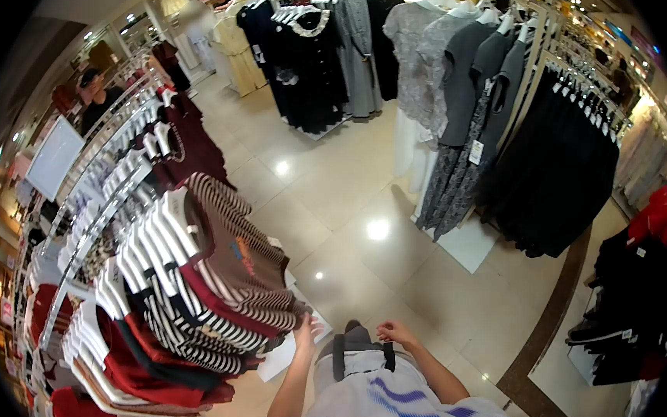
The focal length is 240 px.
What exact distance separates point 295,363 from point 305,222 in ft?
4.69

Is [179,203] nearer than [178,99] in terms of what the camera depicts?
Yes

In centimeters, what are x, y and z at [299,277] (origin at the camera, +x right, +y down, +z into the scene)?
(-23.9, 48.8, 163.6)

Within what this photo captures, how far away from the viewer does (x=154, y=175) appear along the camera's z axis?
0.55 m

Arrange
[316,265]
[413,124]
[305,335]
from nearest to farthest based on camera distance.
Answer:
[305,335] < [413,124] < [316,265]

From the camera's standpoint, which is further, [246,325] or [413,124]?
[413,124]

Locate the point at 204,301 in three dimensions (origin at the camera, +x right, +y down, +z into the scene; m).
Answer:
(-0.229, 0.162, 0.354)

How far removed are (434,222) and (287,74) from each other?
5.250 feet

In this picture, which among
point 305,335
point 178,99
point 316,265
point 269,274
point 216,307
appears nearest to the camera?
point 216,307

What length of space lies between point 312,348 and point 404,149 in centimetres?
133.8

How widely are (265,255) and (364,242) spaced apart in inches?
38.19

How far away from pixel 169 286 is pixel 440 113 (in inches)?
40.65

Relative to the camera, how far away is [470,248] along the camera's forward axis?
4.852 feet

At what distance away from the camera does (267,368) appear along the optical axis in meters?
1.25

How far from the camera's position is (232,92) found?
3185 millimetres

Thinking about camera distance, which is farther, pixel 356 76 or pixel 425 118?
pixel 356 76

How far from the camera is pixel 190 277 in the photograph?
14.15 inches

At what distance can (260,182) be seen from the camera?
2241 mm

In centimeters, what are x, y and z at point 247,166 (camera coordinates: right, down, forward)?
(-90.0, -44.7, 236.5)

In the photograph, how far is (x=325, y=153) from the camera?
7.295 feet

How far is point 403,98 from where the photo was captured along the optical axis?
114.7 centimetres

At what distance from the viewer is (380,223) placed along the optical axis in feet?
5.73

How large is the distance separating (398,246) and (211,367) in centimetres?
136.9
